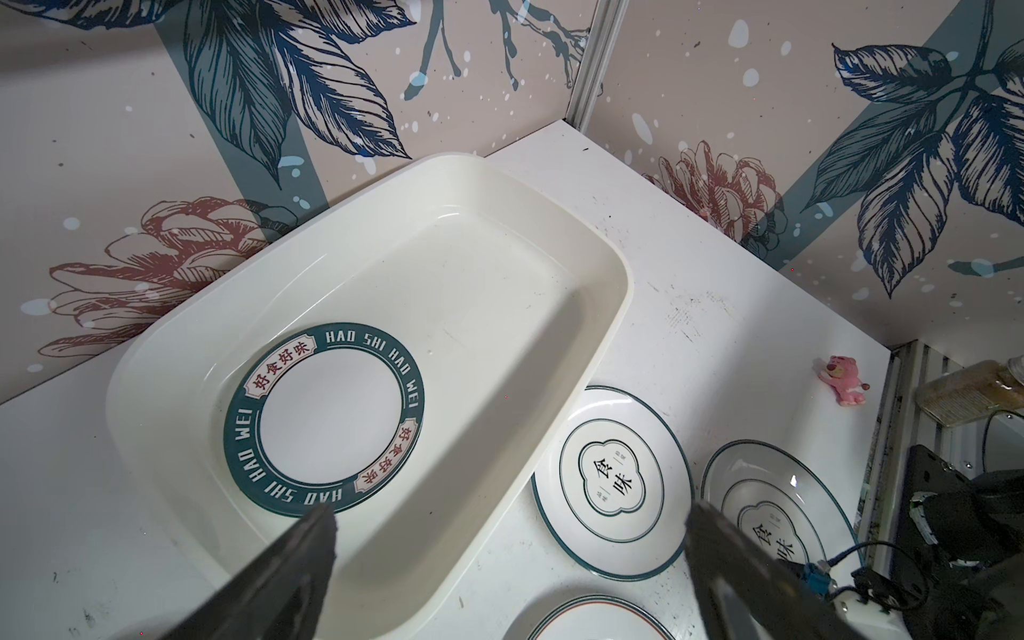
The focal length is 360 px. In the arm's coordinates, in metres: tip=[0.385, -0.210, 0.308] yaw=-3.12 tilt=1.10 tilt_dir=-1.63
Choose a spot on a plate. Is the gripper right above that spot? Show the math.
Plate: pixel (613, 492)
Spot straight below the gripper: (464, 568)
Gap right in the image ≈ 0.160 m
Gap up in the image ≈ 0.067 m
Image right, in the arm's axes = (cos(yaw), sin(yaw)) = (cos(-3.12), sin(-3.12)) = (-1.000, -0.022)
Image up, in the arm's axes = (-sin(yaw), cos(yaw)) = (0.022, -1.000)
Move = gap right · image right + gap up · image up = 0.160 · (-1.000, -0.022) + 0.067 · (0.022, -1.000) = (-0.159, -0.071) m
New position = tip + move = (0.385, -0.210) + (-0.159, -0.071) = (0.226, -0.281) m
Distance to move = √((-0.159)² + (-0.071)²) = 0.174 m
Lined up (within 0.02 m)? 0.174 ≥ 0.02, so no
